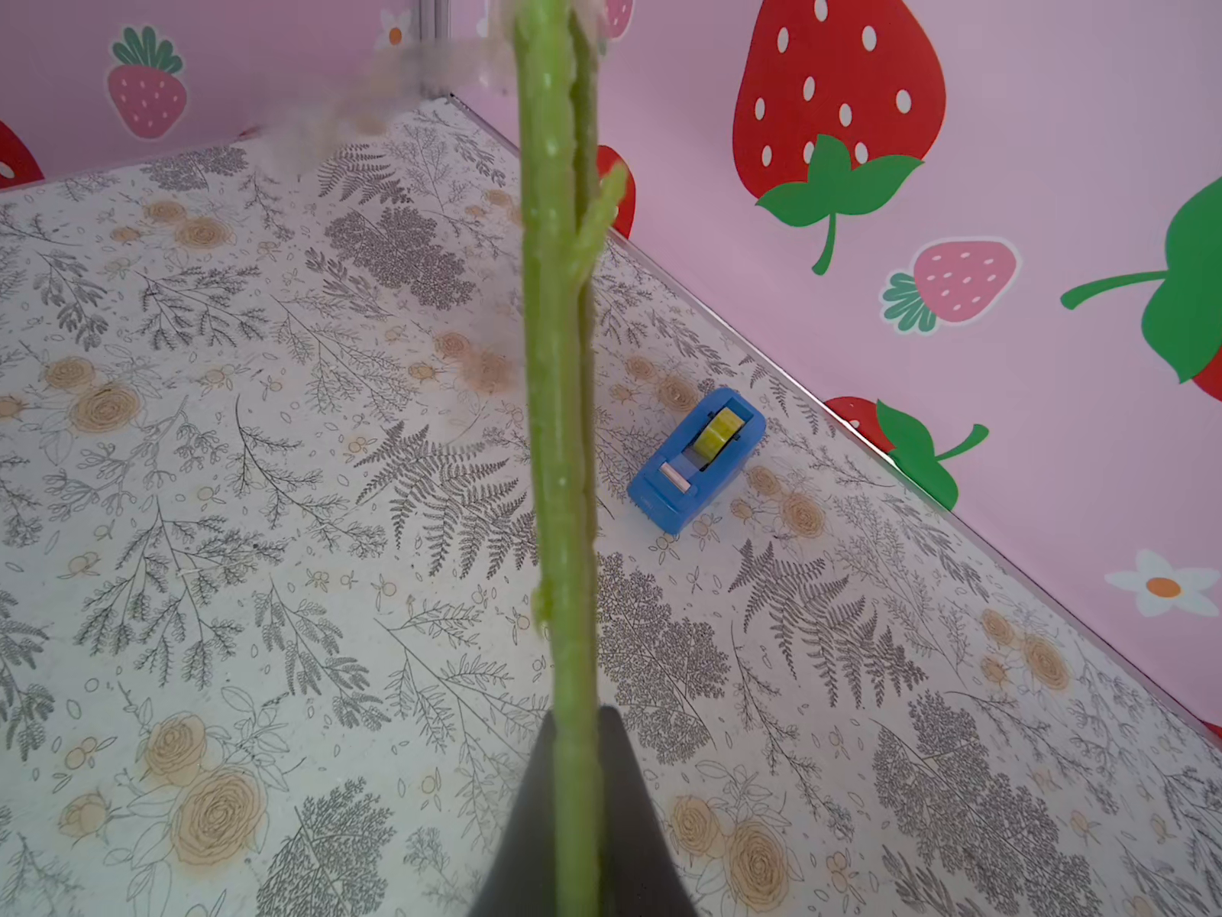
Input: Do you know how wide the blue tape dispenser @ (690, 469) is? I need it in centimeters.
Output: Best guess: 5.5 cm.
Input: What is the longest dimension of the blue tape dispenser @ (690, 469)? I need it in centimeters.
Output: Best guess, 12.1 cm.
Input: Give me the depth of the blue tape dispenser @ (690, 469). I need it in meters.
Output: 0.390 m from the camera.
